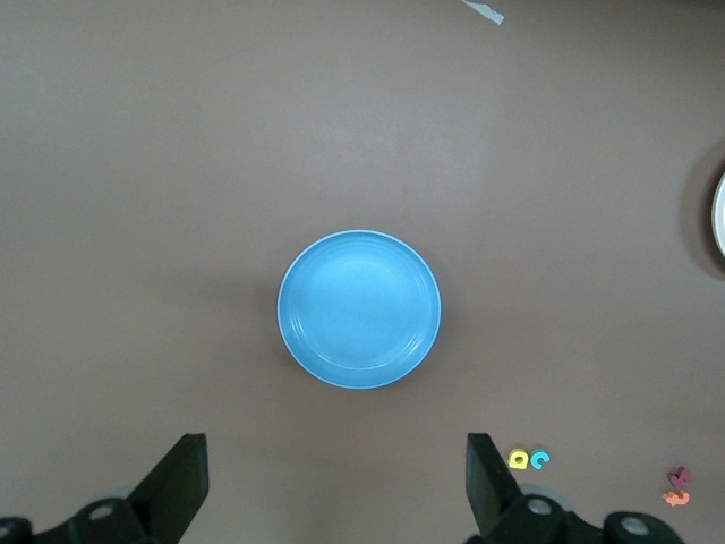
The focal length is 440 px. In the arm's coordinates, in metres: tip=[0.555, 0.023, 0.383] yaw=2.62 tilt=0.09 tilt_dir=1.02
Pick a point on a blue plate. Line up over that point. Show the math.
Blue plate: at (358, 305)
Where the gripper would land: (358, 270)
Gap right in the image ≈ 0.000 m
Gap up in the image ≈ -0.044 m
Image right, in the arm's axes = (cos(yaw), sin(yaw)) = (cos(2.62), sin(2.62)) = (-0.867, 0.498)
Image up, in the arm's axes = (-sin(yaw), cos(yaw)) = (-0.498, -0.867)
Move = gap right * image right + gap up * image up = 0.000 * (-0.867, 0.498) + (-0.044) * (-0.498, -0.867) = (0.022, 0.038) m
Goal = tip + move = (0.555, 0.023) + (0.022, 0.038) = (0.577, 0.061) m
Distance to move = sqrt(0.022^2 + 0.038^2) = 0.044 m
Lined up before the move (within 0.02 m)? 0.044 >= 0.02, so no
